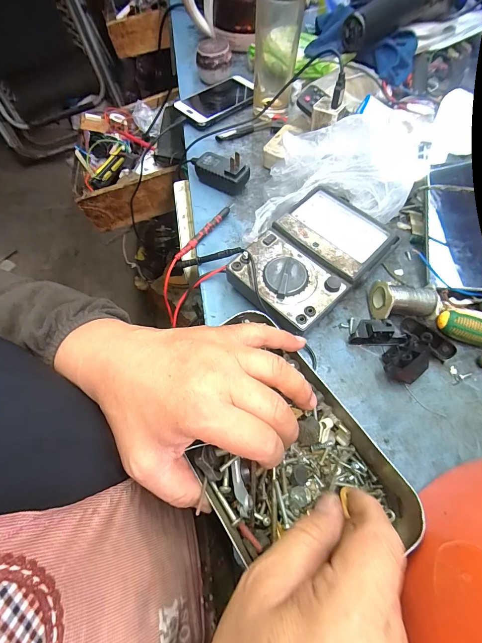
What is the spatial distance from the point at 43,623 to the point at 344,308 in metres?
0.33

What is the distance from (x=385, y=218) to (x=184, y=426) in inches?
12.37

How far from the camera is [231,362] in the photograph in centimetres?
21.1

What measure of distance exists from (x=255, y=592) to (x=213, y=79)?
697 mm

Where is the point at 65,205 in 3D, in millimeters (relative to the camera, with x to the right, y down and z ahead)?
(-932, -614, 1625)

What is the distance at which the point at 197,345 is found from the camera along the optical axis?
0.22 meters

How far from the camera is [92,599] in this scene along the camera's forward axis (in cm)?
17.8

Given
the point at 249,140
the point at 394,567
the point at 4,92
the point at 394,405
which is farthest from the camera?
the point at 4,92

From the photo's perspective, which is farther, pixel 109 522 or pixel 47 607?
pixel 109 522

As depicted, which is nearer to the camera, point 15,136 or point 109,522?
point 109,522

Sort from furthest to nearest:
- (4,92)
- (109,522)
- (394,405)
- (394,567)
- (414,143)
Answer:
(4,92) > (414,143) > (394,405) > (109,522) > (394,567)

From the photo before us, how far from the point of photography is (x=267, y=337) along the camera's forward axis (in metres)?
0.25

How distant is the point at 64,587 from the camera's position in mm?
166

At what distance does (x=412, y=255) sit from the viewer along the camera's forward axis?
0.39 meters

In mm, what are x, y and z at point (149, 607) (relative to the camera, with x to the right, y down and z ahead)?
(-57, 177, 203)

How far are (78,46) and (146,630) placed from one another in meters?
2.19

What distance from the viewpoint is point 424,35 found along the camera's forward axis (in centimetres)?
52.0

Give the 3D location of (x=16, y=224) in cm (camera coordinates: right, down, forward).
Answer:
(-117.0, -50.8, 160.1)

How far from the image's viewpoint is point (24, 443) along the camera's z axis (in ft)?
0.57

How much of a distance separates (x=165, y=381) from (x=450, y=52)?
2.469 ft

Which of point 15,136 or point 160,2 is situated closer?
point 160,2

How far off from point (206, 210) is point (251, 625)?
1.333 ft

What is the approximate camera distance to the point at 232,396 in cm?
20.0
